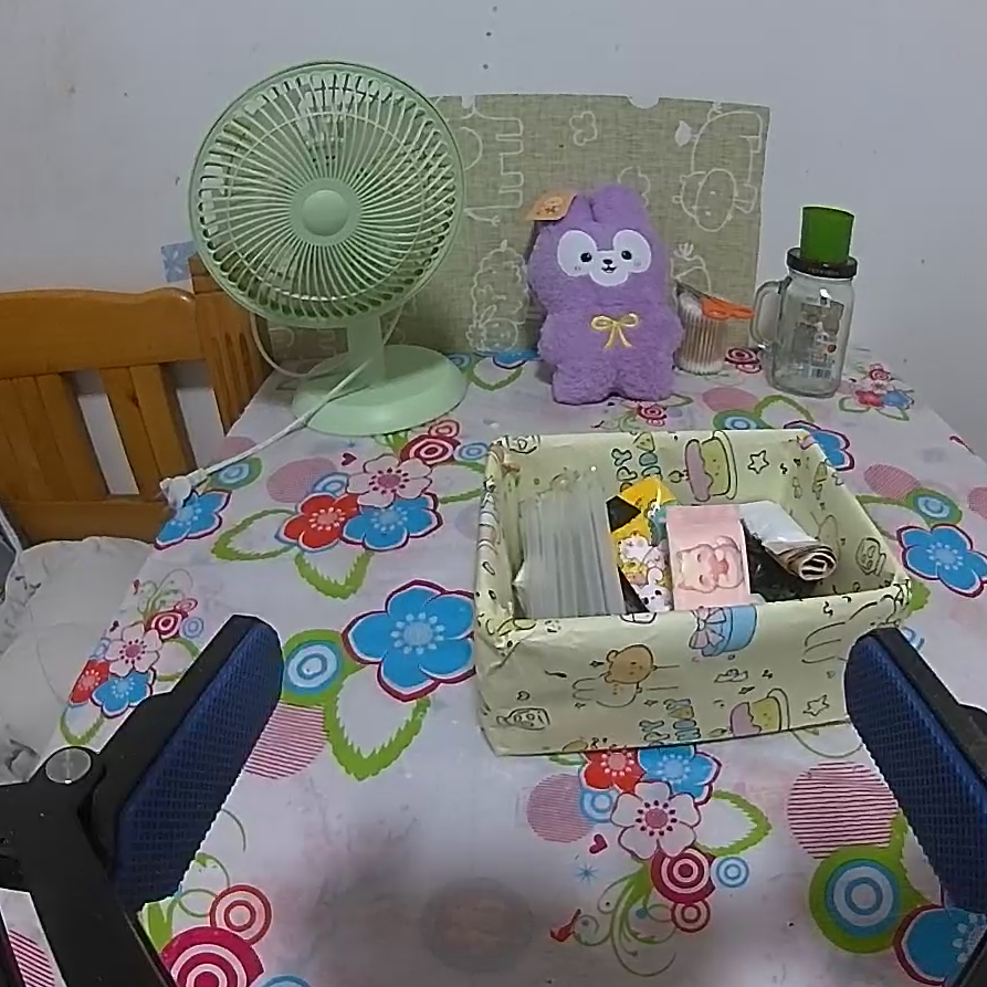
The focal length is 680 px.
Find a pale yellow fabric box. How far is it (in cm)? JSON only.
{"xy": [691, 679], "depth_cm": 27.5}
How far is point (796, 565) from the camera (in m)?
0.32
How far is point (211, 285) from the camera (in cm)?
65.3
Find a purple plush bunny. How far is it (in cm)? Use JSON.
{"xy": [608, 308], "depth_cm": 62.1}
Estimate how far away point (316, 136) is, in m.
0.44
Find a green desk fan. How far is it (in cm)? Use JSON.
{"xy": [332, 242], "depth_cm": 46.8}
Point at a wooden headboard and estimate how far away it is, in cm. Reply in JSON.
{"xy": [22, 386], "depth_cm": 68.8}
